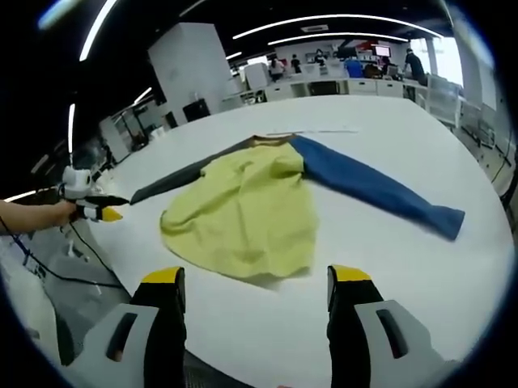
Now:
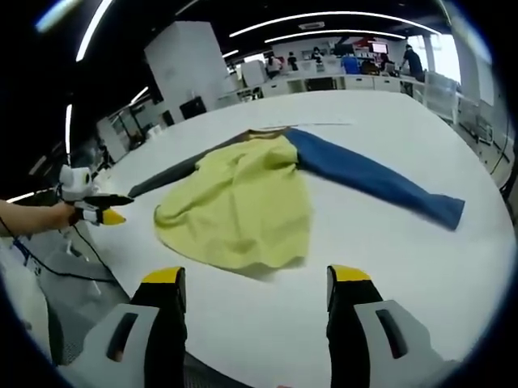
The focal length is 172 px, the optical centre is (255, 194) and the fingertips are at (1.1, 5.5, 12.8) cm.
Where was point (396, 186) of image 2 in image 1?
[399, 197]
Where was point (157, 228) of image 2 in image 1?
[163, 234]
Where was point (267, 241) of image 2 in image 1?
[273, 249]
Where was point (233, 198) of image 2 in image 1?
[240, 207]
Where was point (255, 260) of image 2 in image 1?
[263, 270]
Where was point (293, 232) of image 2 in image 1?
[298, 241]
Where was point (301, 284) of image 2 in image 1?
[306, 293]
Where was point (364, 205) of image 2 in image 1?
[368, 216]
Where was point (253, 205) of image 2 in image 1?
[260, 215]
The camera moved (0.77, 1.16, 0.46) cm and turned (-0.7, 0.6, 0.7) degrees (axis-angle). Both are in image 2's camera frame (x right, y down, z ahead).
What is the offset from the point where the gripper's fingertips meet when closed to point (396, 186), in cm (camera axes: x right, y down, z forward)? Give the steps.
Match in image 1: (399, 197)
Lens distortion: too large to triangulate
Depth ≈ 18.8 cm
Right of the camera ≈ 20.4 cm
Down from the camera ≈ -1.2 cm
From the fingertips = (right, down, depth) − fingertips = (20.4, -1.2, 18.8) − (1.1, 5.5, 12.8) = (19.3, -6.7, 6.0) cm
Would the fingertips close on that exact spot? no
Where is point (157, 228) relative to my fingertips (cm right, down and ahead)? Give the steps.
Match in image 1: (163, 234)
Lens distortion: too large to triangulate
Depth ≈ 29.2 cm
Right of the camera ≈ -19.2 cm
Down from the camera ≈ 6.6 cm
From the fingertips = (right, down, depth) − fingertips = (-19.2, 6.6, 29.2) − (1.1, 5.5, 12.8) = (-20.3, 1.1, 16.4) cm
Would the fingertips close on that exact spot? no
